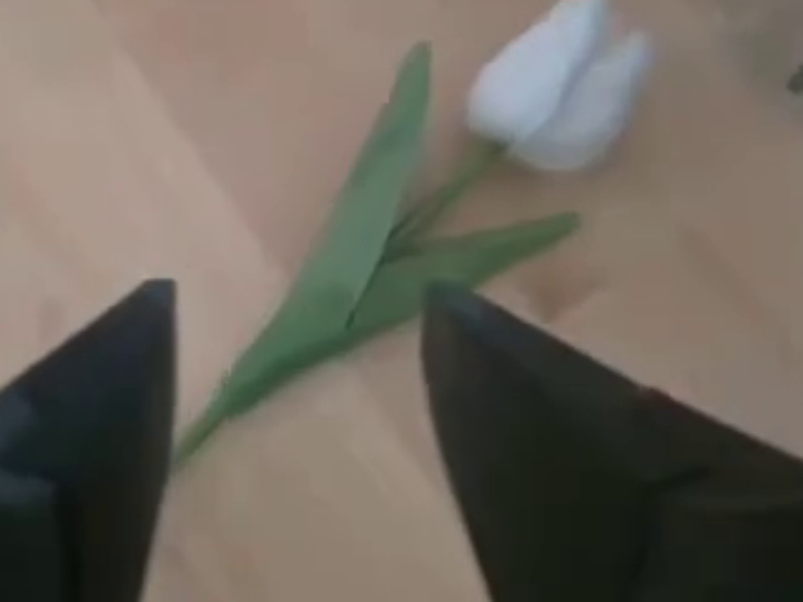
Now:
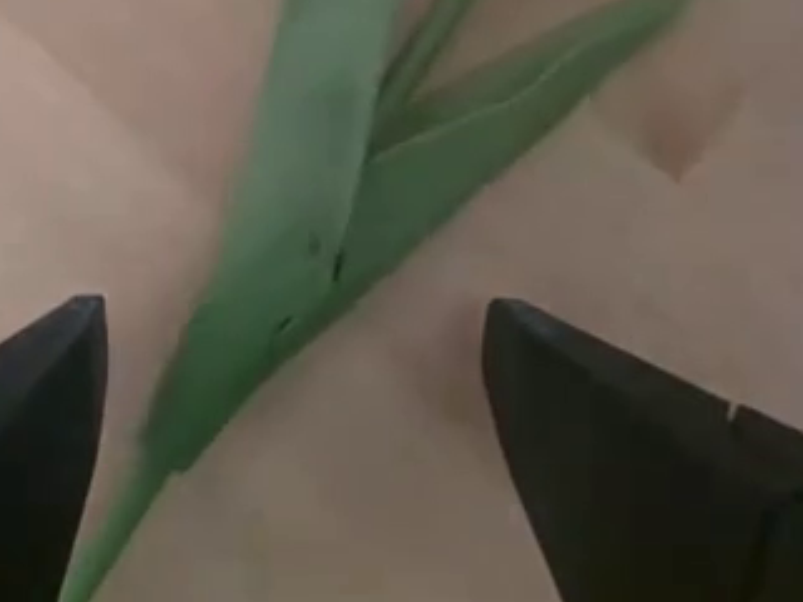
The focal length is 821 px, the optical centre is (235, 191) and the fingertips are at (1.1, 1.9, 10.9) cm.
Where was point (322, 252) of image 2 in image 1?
[342, 309]
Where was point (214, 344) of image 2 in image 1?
[270, 345]
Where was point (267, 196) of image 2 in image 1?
[324, 272]
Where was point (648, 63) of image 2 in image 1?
[546, 259]
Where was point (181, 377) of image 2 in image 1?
[248, 361]
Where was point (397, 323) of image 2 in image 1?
[377, 370]
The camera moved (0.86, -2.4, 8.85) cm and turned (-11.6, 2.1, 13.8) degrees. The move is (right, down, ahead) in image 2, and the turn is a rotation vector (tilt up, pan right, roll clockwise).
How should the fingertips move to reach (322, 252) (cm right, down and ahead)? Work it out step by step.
Match in image 1: (342, 309)
Lens distortion: small
Without the rotation = (342, 309) rotated by (11.6, -2.1, -13.8) degrees = (316, 118)
Shift in y = 118 − 252 = -134 px
Pixels from centre = 118 − 191 = -73 px
Depth = (focal length × move down − pixels from centre × move ahead) ÷ shift = (821 × (-2.4) − (-73) × 8.85) ÷ (-134) = (-1970.4 − (-646.05)) ÷ (-134) = -1324.35 ÷ (-134) = 9.9 cm
Right of the camera = (x − centre x) × depth ÷ focal length = (322 − 235) × 9.9 ÷ 821 = 1.0 cm
Down from the camera = (y − centre y) × depth ÷ focal length = (252 − 191) × 9.9 ÷ 821 = 0.7 cm
From the fingertips = (right, down, depth) − fingertips = (1.0, 0.7, 9.9) − (1.1, 1.9, 10.9) = (-0.1, -1.2, -1.0) cm
Is that point where the fingertips would close? maybe
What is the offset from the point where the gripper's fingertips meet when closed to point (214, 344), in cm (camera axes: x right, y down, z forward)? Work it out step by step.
Match in image 1: (270, 345)
Lens distortion: small
Without the rotation = (270, 345) rotated by (11.6, -2.1, -13.8) degrees = (255, 170)
Shift in y = 170 − 344 = -174 px
Pixels from centre = 170 − 191 = -21 px
Depth = (focal length × move down − pixels from centre × move ahead) ÷ shift = (821 × (-2.4) − (-21) × 8.85) ÷ (-174) = (-1970.4 − (-185.85)) ÷ (-174) = -1784.55 ÷ (-174) = 10.3 cm
Right of the camera = (x − centre x) × depth ÷ focal length = (214 − 235) × 10.3 ÷ 821 = -0.3 cm
Down from the camera = (y − centre y) × depth ÷ focal length = (344 − 191) × 10.3 ÷ 821 = 1.9 cm
From the fingertips = (right, down, depth) − fingertips = (-0.3, 1.9, 10.3) − (1.1, 1.9, 10.9) = (-1.4, 0.0, -0.6) cm
Is that point where the fingertips would close? yes
